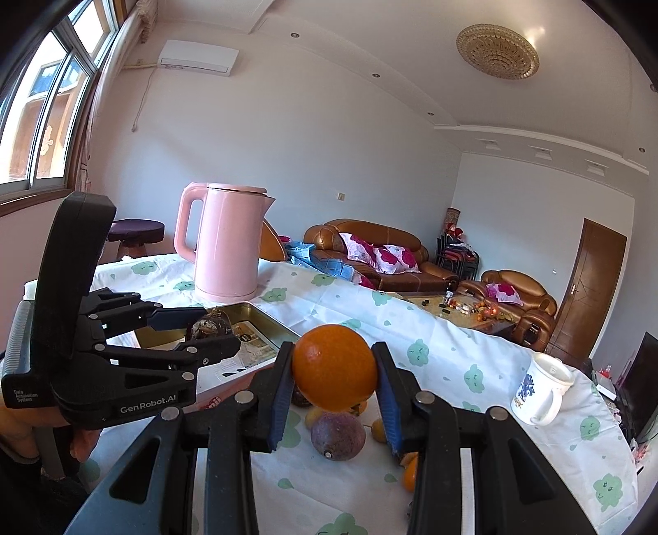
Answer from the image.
Operator: When passing the pink kettle over to the orange at (334, 366), does the object travel leftward in the photo?
Robot: No.
Operator: Tearing strips off a print of this image starting at its top, which of the pink kettle or the orange at (334, 366) is torn away first?
Robot: The pink kettle.
Operator: After the wrist spins the camera half a turn around its viewing axis, where would the pink kettle be relative to the orange at (334, 366): right or left?
Robot: Right.
Operator: If a waterline drawn on the image rose steadily from its bottom edge, which of the orange at (334, 366) or the pink kettle would it reach first?
Robot: The orange.
